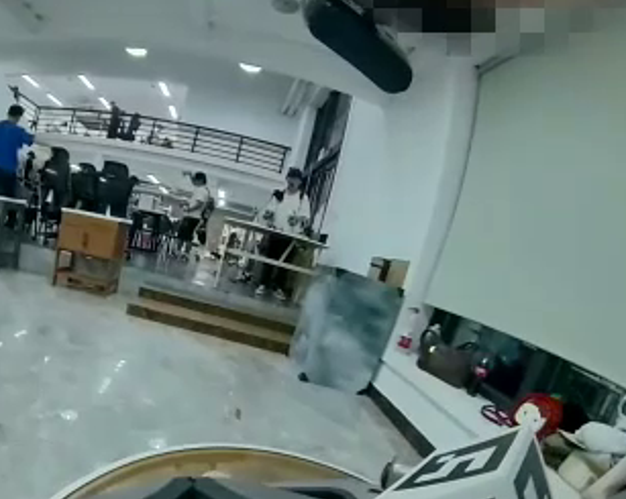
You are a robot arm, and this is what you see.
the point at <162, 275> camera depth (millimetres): 2958
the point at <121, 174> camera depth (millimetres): 2982
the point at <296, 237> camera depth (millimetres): 3215
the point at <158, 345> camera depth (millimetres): 1681
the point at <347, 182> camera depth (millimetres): 3868
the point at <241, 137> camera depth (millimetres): 4384
